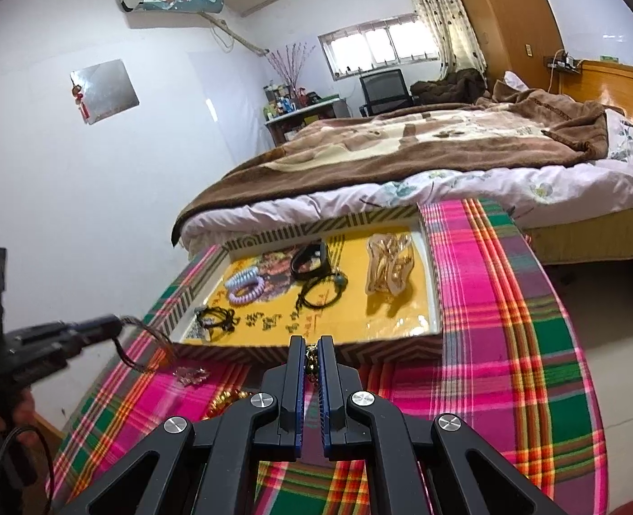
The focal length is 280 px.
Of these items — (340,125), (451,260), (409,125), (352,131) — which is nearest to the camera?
(451,260)

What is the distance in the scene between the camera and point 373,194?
67.0cm

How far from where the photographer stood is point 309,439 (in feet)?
0.588

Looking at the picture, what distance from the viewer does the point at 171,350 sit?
295mm

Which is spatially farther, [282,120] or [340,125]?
[282,120]

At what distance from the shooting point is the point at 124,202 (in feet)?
4.087

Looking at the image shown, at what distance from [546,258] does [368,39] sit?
2769mm

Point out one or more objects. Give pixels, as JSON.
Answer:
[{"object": "gold chain", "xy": [311, 361]}]

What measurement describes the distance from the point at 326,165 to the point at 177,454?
1.004 metres

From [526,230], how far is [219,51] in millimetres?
2664

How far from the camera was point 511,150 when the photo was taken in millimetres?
672

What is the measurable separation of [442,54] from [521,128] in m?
1.694

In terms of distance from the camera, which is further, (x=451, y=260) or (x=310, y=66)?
(x=310, y=66)

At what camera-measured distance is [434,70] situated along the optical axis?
2.063m

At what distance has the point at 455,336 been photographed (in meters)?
0.215

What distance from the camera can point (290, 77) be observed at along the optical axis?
2539 millimetres

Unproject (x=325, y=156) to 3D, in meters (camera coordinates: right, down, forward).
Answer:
(0.038, -0.397, 1.049)

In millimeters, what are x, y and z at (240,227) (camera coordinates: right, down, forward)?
(-233, -93, 836)
